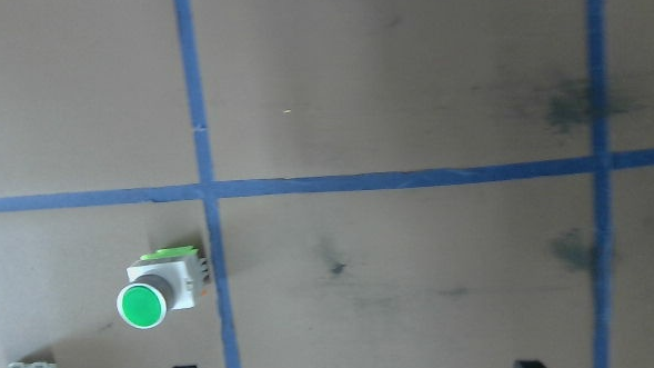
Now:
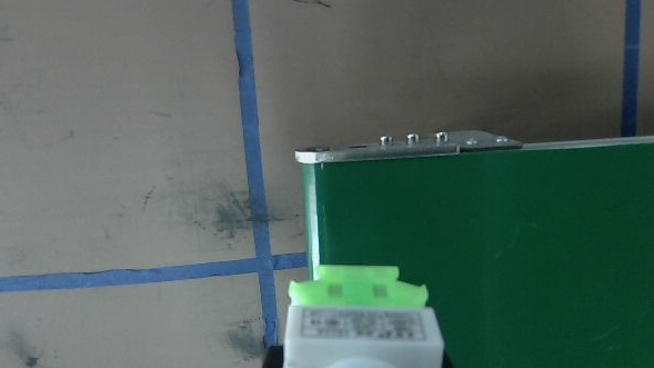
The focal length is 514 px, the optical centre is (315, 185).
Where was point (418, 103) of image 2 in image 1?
out of view
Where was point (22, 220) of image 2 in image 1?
[341, 116]
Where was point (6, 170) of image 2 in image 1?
[329, 63]
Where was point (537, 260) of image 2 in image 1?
out of view
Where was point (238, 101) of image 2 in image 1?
out of view
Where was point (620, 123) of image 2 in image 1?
out of view
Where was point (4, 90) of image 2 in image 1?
out of view
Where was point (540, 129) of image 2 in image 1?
out of view
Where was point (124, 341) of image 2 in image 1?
[437, 248]
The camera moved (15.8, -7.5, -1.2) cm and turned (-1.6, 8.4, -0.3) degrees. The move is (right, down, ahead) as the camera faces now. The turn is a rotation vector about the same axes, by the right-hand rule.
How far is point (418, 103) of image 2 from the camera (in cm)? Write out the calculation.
Match in image 1: out of view, so can't triangulate
Depth by eye ≈ 32.6 cm
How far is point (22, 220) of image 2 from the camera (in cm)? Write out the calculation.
Match in image 1: (341, 116)
Lens distortion: small
Corrected for the turn = (341, 116) rotated by (1.6, -8.4, 0.3) degrees = (266, 101)
Shift in x = 266 - 22 = 244 px
Pixels from centre = 266 - 315 = -49 px
Depth = (focal length × move right - pixels from centre × move ahead) / shift = (514 × 15.8 - (-49) × (-1.2)) / 244 = (8121.2 - 58.8) / 244 = 8062.4 / 244 = 33.0 cm
